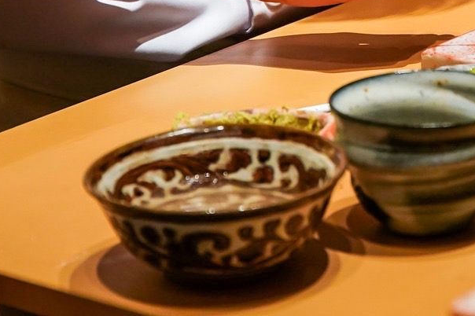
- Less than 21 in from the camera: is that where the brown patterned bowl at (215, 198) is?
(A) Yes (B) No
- B
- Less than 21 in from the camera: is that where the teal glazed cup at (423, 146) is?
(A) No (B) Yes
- A
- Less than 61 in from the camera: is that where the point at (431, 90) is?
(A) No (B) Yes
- B
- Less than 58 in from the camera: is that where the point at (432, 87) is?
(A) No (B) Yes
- B
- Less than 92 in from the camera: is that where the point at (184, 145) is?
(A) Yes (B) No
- A
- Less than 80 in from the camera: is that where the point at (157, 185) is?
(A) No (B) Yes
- B
